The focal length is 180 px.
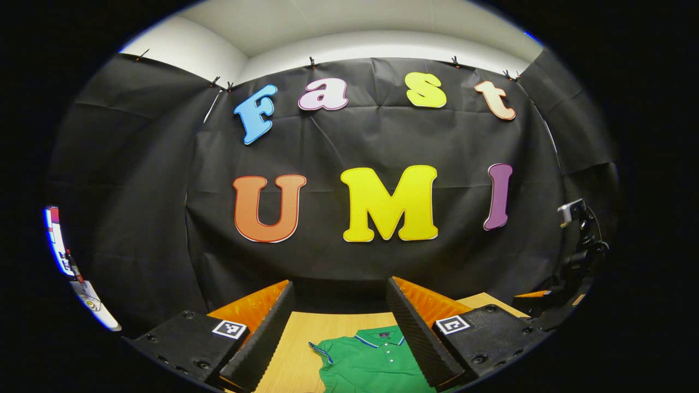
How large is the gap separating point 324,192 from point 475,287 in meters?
0.691

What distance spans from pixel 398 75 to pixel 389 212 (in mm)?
642

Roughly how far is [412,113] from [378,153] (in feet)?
0.768

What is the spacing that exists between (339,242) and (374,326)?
0.327m

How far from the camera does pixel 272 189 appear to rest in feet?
1.751

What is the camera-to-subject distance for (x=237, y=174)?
21.10 inches

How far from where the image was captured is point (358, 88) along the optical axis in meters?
0.546

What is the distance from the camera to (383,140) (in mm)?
532

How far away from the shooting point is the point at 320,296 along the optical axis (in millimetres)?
489

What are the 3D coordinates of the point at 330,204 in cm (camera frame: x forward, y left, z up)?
(52.2, 5.8, -2.4)

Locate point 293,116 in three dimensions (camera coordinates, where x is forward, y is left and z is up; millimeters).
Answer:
(551, 205, 341)

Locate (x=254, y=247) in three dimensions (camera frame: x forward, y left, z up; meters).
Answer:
(0.508, 0.323, -0.192)

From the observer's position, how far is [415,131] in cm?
53.1

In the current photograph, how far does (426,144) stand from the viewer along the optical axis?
20.68 inches

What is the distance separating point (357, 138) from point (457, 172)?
0.367 meters

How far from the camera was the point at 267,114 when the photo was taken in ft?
1.823

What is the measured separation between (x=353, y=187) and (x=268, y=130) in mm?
398

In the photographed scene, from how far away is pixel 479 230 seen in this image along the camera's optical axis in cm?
46.8
